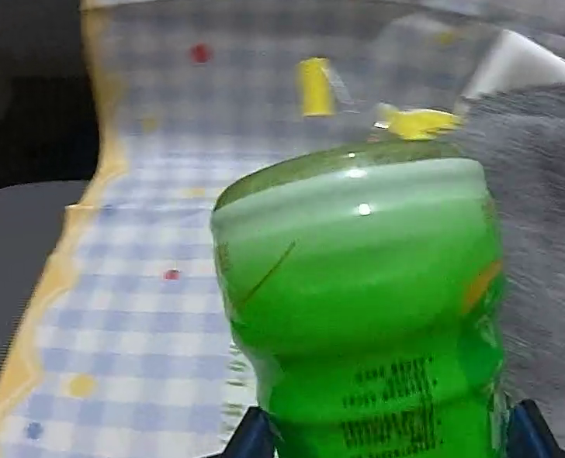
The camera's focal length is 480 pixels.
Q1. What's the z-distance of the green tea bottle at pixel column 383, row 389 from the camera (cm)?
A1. Looking through the camera, the green tea bottle at pixel column 383, row 389 is about 8.3 centimeters away.

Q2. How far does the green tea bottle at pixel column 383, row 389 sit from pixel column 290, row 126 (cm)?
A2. The 3D distance between pixel column 290, row 126 and the green tea bottle at pixel column 383, row 389 comes to 32.4 centimeters.

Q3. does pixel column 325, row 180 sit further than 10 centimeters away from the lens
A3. Nope.

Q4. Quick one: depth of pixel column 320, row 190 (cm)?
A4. Pixel column 320, row 190 lies at roughly 8.5 centimeters from the camera.

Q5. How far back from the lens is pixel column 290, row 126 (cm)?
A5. The camera depth at pixel column 290, row 126 is 38.6 centimeters.

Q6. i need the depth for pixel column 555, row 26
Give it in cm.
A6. The distance from the camera to pixel column 555, row 26 is 29.2 centimeters.

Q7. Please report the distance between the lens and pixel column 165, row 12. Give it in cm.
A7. Seen from the camera, pixel column 165, row 12 lies at a depth of 33.0 centimeters.

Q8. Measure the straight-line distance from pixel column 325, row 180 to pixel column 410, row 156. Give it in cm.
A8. The distance from pixel column 325, row 180 to pixel column 410, row 156 is 1.7 centimeters.

